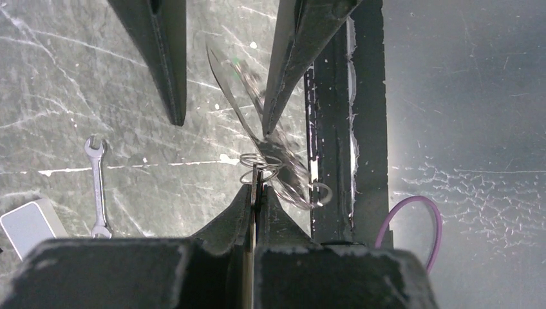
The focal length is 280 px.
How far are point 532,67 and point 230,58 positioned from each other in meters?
0.45

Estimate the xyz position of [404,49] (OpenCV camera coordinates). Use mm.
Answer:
(195, -157, 408)

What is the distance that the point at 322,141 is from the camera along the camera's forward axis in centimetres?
42.6

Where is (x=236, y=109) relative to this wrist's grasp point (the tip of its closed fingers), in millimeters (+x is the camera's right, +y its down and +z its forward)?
(-48, -88, 274)

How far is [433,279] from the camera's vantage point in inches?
17.35

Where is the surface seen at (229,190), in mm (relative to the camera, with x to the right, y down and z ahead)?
(-67, 53, 438)

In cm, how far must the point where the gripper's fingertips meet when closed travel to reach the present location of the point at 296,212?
30.1

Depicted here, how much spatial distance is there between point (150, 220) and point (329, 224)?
28.6 centimetres

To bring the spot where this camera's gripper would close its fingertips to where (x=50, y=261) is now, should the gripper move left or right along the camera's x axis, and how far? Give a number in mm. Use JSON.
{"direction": "left", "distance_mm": 20}

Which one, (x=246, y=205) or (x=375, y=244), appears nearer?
(x=246, y=205)

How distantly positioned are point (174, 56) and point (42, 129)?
1.504 ft

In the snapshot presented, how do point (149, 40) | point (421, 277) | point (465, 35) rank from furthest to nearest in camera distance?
point (465, 35), point (149, 40), point (421, 277)

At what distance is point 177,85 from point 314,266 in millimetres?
108

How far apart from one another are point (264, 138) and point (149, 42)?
1.085ft

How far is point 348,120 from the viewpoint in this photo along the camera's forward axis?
42.1 centimetres

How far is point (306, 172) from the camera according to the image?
0.43 meters

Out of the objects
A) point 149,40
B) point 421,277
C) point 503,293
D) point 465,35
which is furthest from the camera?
point 503,293

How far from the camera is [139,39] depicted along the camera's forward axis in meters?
0.10

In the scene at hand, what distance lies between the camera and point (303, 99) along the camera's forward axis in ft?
1.38

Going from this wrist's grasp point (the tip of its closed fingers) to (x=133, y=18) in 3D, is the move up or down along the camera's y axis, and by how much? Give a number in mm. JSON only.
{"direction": "up", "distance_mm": 63}

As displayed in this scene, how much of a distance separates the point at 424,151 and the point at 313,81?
201 millimetres

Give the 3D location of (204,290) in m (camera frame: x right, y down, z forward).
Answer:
(-0.010, 0.020, 0.041)

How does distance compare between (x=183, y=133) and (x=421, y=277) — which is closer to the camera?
(x=421, y=277)

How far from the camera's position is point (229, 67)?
0.42m

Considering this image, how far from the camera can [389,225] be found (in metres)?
0.43

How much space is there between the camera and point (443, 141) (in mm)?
420

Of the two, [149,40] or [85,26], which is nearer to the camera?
[149,40]
